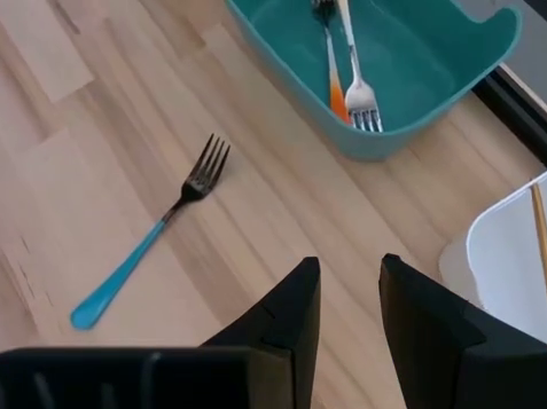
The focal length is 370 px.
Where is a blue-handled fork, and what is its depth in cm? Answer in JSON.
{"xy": [143, 256], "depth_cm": 28.2}
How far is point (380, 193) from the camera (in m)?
0.293
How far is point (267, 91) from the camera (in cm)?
31.8
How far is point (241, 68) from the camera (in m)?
0.324
